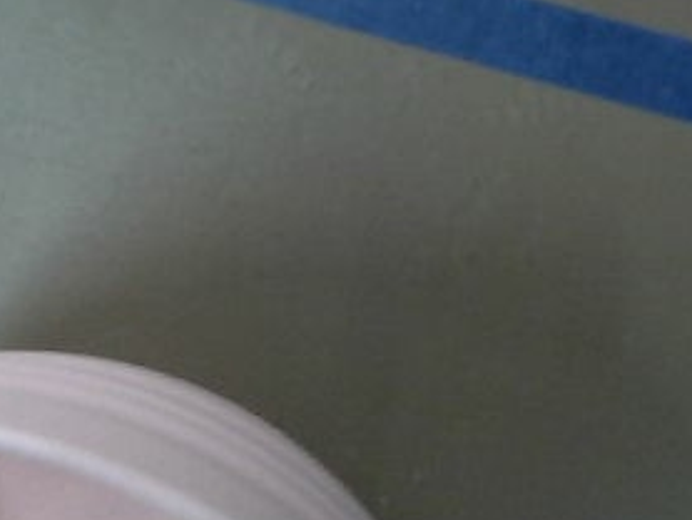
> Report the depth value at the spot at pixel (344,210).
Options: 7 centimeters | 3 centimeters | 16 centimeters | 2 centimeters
16 centimeters
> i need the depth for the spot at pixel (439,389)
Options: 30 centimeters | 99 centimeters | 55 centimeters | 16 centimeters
16 centimeters
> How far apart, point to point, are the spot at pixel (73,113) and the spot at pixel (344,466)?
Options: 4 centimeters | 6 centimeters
6 centimeters
